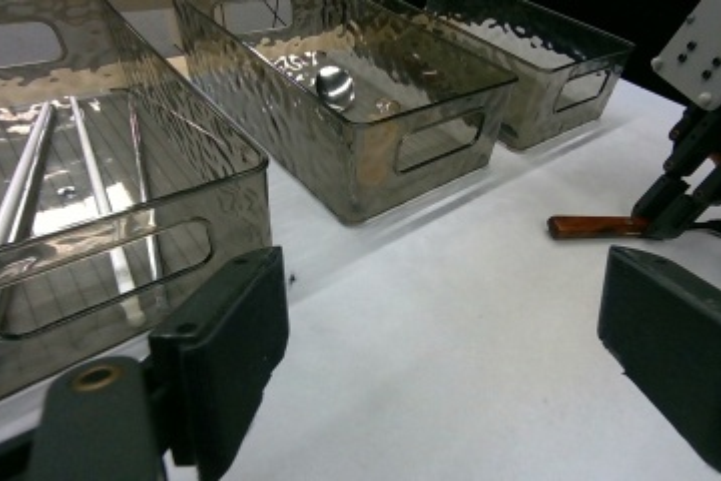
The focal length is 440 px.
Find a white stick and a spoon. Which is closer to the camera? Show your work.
White stick: at (135, 309), depth ≈ 19.9 cm
Spoon: at (335, 83), depth ≈ 39.1 cm
Comparison: 19.9 < 39.1
Answer: white stick
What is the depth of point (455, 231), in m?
0.302
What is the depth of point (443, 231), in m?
0.301
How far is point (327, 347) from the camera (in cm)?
22.3
